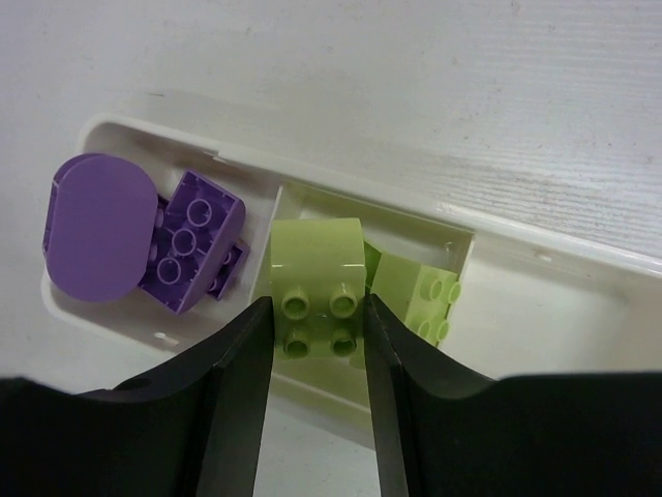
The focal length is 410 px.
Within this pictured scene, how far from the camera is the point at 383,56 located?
0.215 metres

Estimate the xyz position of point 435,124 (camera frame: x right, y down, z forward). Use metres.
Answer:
(0.053, -0.065, 0.209)

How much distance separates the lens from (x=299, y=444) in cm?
22.4

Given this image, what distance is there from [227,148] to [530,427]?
0.157 m

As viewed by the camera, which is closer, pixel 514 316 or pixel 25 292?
pixel 514 316

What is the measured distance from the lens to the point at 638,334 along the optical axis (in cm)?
18.5

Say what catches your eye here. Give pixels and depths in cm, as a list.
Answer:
- yellow-green brick (316, 271): 13.8 cm

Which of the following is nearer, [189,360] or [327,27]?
[189,360]

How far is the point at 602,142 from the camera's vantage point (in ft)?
0.635

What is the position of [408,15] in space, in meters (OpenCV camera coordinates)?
(0.039, -0.124, 0.212)

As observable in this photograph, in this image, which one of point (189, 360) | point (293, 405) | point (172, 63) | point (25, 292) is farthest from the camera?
point (25, 292)

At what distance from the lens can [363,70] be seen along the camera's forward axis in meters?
0.217

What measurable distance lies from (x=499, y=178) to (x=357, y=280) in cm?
10.9

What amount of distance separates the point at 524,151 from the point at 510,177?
1.4 cm

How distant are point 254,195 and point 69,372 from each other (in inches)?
6.51

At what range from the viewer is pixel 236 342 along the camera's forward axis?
3.89 inches

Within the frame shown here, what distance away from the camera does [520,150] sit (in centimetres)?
20.1

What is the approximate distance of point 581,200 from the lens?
0.195 meters
